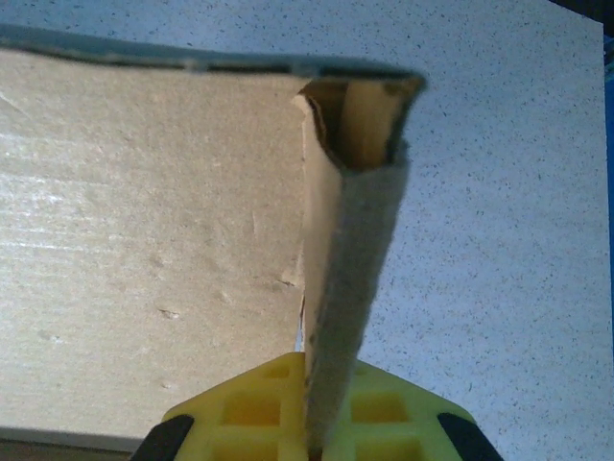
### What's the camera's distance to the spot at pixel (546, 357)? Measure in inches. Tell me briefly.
The spot at pixel (546, 357) sits 15.4 in from the camera.

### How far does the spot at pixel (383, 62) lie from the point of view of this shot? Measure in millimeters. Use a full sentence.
The distance from the camera to the spot at pixel (383, 62) is 362 mm.

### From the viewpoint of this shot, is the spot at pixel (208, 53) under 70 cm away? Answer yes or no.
yes

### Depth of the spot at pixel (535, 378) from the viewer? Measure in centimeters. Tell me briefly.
The depth of the spot at pixel (535, 378) is 38.3 cm.

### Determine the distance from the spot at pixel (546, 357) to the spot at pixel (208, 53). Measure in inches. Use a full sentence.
The estimated distance from the spot at pixel (208, 53) to the spot at pixel (546, 357) is 17.4 in.

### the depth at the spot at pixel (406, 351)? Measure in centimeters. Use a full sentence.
In camera coordinates, the spot at pixel (406, 351) has a depth of 33.7 cm.

